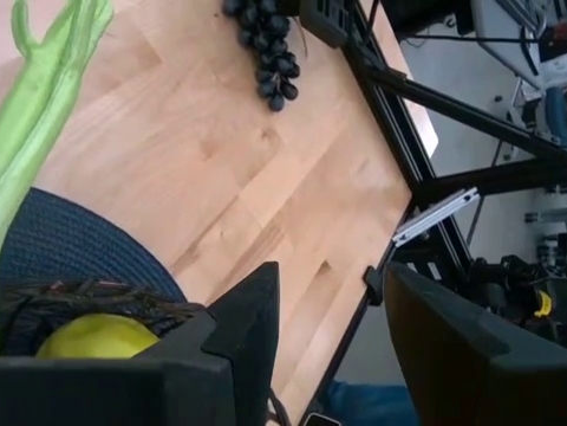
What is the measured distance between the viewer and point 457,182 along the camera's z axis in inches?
23.92

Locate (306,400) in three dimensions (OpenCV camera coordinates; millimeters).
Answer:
(26, 211, 427)

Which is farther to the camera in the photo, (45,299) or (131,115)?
(131,115)

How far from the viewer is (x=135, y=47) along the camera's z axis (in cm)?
33.2

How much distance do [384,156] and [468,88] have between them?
3464mm

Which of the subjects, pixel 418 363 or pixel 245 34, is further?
pixel 245 34

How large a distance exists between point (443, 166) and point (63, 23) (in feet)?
10.162

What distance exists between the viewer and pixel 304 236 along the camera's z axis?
45.4 centimetres

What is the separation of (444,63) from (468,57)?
2.066 feet

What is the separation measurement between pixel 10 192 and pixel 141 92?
0.224 m

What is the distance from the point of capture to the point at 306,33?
19.80 inches

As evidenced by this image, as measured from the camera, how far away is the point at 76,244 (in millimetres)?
279

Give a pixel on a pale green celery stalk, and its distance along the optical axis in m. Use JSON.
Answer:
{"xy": [10, 178], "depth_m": 0.131}

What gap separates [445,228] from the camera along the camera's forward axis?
70.7cm

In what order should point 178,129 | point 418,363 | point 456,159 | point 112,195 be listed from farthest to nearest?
point 456,159 > point 178,129 > point 112,195 > point 418,363

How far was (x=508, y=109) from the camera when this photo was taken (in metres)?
4.141

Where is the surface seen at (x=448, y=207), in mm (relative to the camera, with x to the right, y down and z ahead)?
(261, -8, 599)

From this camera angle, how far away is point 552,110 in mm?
3802
